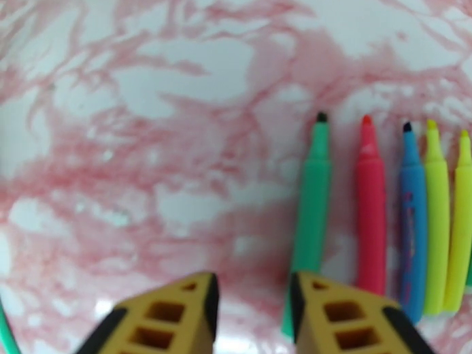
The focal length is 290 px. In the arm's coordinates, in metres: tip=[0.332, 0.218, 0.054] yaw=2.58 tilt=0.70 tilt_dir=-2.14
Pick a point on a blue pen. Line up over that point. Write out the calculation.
Blue pen: at (412, 173)
Going straight down, the gripper lands at: (261, 264)
Offset right in the picture ≈ 0.082 m
Offset up in the picture ≈ 0.044 m
Picture right, in the arm's axes = (cos(yaw), sin(yaw)) = (cos(2.58), sin(2.58)) = (-0.846, 0.533)
Picture up, in the arm's axes = (-sin(yaw), cos(yaw)) = (-0.533, -0.846)
Move = offset right · picture right + offset up · picture up = 0.082 · (-0.846, 0.533) + 0.044 · (-0.533, -0.846) = (-0.093, 0.006) m
New position = tip + move = (0.332, 0.218) + (-0.093, 0.006) = (0.239, 0.224) m
Length of the move = √((-0.093)² + 0.006²) = 0.093 m
Lined up before moving (within 0.02 m)? 0.093 ≥ 0.02, so no
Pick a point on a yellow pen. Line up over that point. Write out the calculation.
Yellow pen: at (465, 171)
Going straight down, the gripper lands at: (261, 264)
Offset right in the picture ≈ 0.127 m
Offset up in the picture ≈ 0.043 m
Picture right, in the arm's axes = (cos(yaw), sin(yaw)) = (cos(2.58), sin(2.58)) = (-0.846, 0.533)
Picture up, in the arm's axes = (-sin(yaw), cos(yaw)) = (-0.533, -0.846)
Move = offset right · picture right + offset up · picture up = 0.127 · (-0.846, 0.533) + 0.043 · (-0.533, -0.846) = (-0.130, 0.031) m
New position = tip + move = (0.332, 0.218) + (-0.130, 0.031) = (0.202, 0.249) m
Length of the move = √((-0.130)² + 0.031²) = 0.134 m
Lined up before moving (within 0.02 m)? 0.134 ≥ 0.02, so no
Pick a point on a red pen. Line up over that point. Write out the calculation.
Red pen: at (371, 173)
Going straight down, the gripper lands at: (261, 264)
Offset right in the picture ≈ 0.057 m
Offset up in the picture ≈ 0.045 m
Picture right, in the arm's axes = (cos(yaw), sin(yaw)) = (cos(2.58), sin(2.58)) = (-0.846, 0.533)
Picture up, in the arm's axes = (-sin(yaw), cos(yaw)) = (-0.533, -0.846)
Move = offset right · picture right + offset up · picture up = 0.057 · (-0.846, 0.533) + 0.045 · (-0.533, -0.846) = (-0.072, -0.008) m
New position = tip + move = (0.332, 0.218) + (-0.072, -0.008) = (0.260, 0.210) m
Length of the move = √((-0.072)² + (-0.008)²) = 0.072 m
Lined up before moving (within 0.02 m)? 0.072 ≥ 0.02, so no
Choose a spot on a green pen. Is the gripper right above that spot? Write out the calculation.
Green pen: at (312, 201)
Going straight down, the gripper lands at: (261, 264)
Offset right in the picture ≈ 0.025 m
Offset up in the picture ≈ 0.032 m
Picture right, in the arm's axes = (cos(yaw), sin(yaw)) = (cos(2.58), sin(2.58)) = (-0.846, 0.533)
Picture up, in the arm's axes = (-sin(yaw), cos(yaw)) = (-0.533, -0.846)
Move = offset right · picture right + offset up · picture up = 0.025 · (-0.846, 0.533) + 0.032 · (-0.533, -0.846) = (-0.038, -0.014) m
New position = tip + move = (0.332, 0.218) + (-0.038, -0.014) = (0.294, 0.204) m
Length of the move = √((-0.038)² + (-0.014)²) = 0.040 m
Lined up (within 0.02 m)? 0.040 ≥ 0.02, so no
